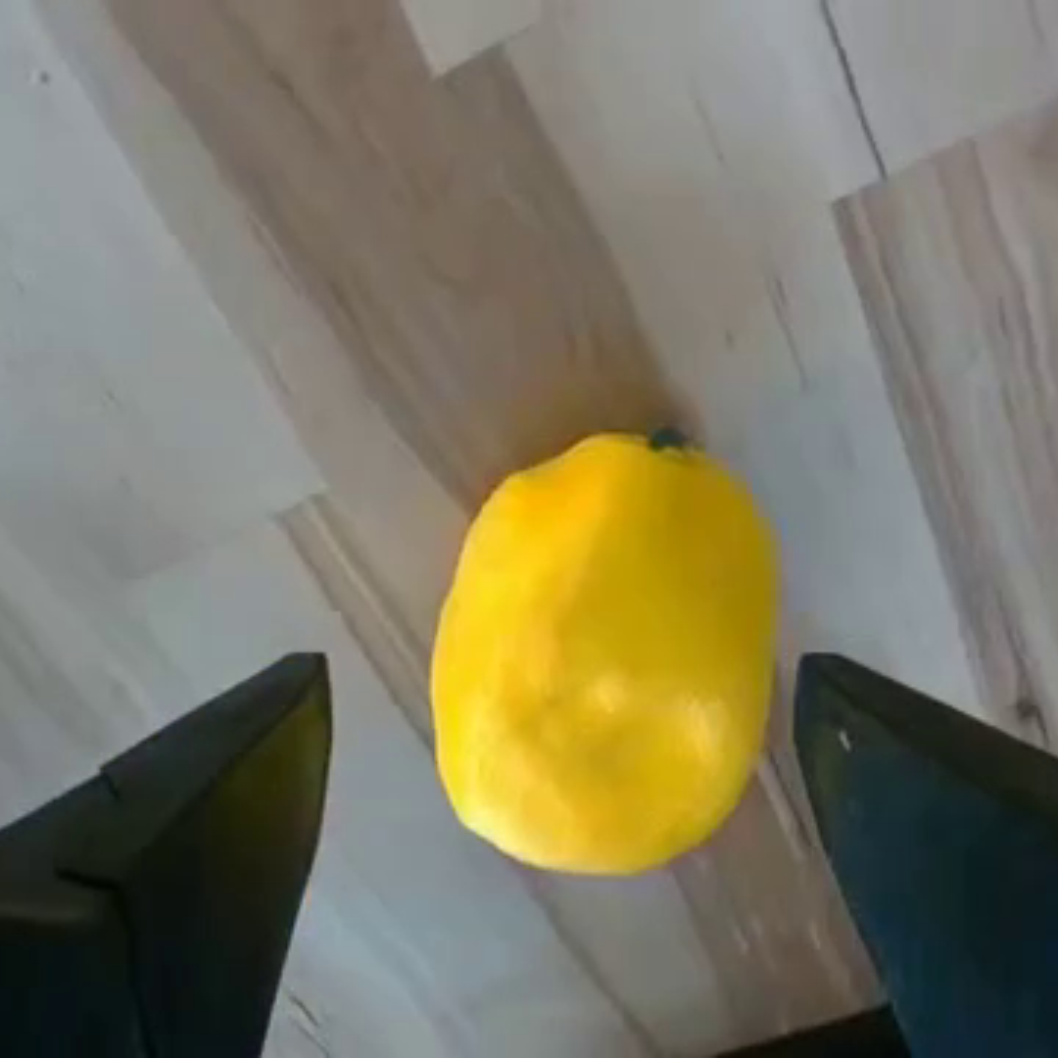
[request] How wide should I open the fingers to get around the lemon at (606, 653)? I need it in mm.
[reply] 47 millimetres
